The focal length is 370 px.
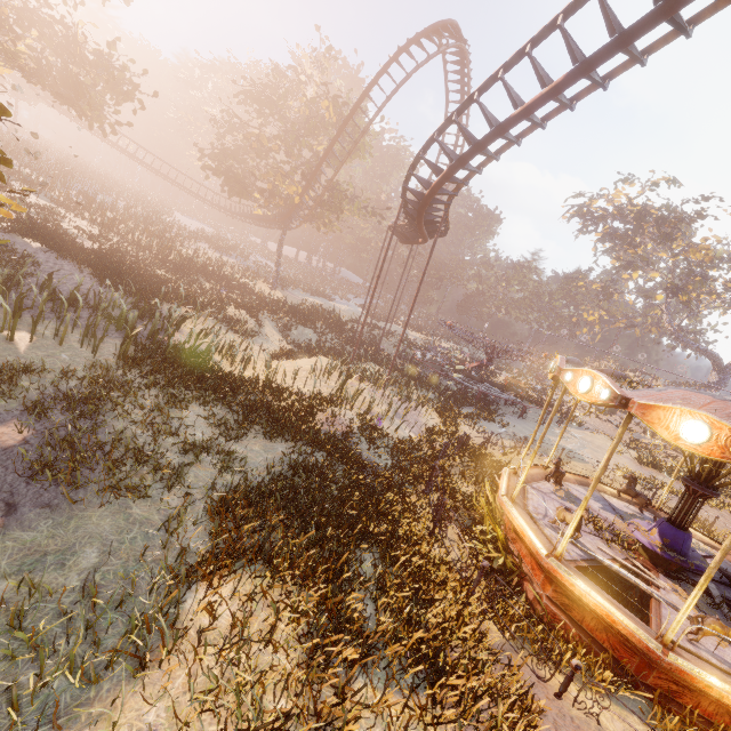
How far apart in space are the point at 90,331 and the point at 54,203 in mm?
20499

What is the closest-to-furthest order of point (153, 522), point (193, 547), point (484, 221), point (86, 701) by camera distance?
point (86, 701)
point (193, 547)
point (153, 522)
point (484, 221)

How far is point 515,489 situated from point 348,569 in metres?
5.07

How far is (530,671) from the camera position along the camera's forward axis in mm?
6352

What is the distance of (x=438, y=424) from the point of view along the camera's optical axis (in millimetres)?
18141

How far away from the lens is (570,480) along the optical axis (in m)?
12.3

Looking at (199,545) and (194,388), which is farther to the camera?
(194,388)

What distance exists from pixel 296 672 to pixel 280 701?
0.27 metres

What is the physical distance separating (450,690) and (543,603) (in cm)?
415

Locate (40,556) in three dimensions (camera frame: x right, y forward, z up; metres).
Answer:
(-3.88, 4.36, -2.28)

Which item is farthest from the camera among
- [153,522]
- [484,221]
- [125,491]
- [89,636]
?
[484,221]

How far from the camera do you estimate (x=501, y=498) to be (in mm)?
9352

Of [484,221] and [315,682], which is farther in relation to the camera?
[484,221]

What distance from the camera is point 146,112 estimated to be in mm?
79188

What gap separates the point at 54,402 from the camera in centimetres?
690

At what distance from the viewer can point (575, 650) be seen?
23.5 ft

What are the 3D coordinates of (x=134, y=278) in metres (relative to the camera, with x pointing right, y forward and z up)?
(-10.70, 16.91, 4.04)

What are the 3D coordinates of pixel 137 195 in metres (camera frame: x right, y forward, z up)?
(-28.78, 46.16, 21.42)

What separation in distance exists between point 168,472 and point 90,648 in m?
3.29

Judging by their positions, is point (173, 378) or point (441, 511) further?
point (173, 378)

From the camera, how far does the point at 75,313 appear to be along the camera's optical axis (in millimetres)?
11547

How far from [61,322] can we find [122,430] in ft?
16.2

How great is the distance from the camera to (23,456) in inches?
226
